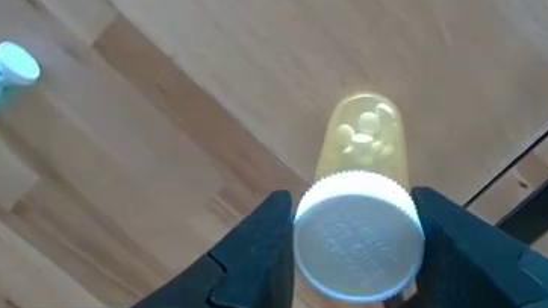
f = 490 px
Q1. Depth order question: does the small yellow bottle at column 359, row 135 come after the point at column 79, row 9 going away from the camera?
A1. no

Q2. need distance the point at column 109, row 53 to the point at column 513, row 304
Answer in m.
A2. 0.284

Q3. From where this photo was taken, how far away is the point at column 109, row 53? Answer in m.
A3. 0.300

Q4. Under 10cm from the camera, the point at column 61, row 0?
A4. no

